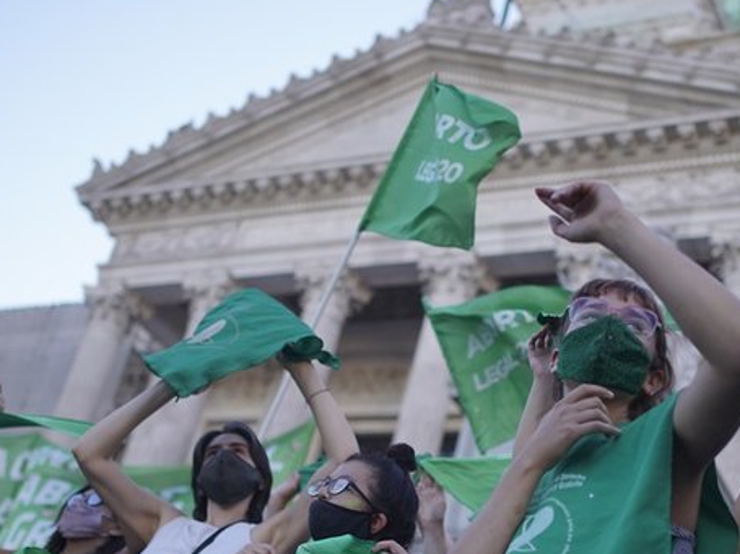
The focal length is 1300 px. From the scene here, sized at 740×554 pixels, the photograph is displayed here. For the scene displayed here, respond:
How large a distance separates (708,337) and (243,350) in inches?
130

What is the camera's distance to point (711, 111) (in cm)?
1886

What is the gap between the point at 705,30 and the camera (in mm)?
28720

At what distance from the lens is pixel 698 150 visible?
62.0ft

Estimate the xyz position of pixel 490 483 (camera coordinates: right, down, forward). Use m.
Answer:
(0.59, 1.01, 6.31)

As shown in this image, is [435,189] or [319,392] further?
[435,189]

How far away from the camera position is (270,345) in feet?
18.0

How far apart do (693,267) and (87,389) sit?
21.3 m

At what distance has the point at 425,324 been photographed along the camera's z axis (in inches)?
839

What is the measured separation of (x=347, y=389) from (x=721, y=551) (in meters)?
21.4

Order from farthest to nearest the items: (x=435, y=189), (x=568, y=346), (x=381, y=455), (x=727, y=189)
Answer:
(x=727, y=189)
(x=435, y=189)
(x=381, y=455)
(x=568, y=346)

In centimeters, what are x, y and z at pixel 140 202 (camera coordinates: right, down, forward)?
(-422, -138, 2449)

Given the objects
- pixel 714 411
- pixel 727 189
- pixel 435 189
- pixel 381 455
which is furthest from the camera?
pixel 727 189

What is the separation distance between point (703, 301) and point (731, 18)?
114 feet

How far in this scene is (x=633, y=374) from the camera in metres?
3.00

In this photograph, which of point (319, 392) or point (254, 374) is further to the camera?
point (254, 374)

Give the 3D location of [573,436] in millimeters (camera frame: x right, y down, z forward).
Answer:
(441, 345, 2776)

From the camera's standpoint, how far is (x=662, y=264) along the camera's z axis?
257 cm

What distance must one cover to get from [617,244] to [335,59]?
21.1 meters

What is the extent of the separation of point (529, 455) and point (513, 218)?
57.4 feet

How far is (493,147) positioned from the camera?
796cm

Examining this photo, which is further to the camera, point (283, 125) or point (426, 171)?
point (283, 125)

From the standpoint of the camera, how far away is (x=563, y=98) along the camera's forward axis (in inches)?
824
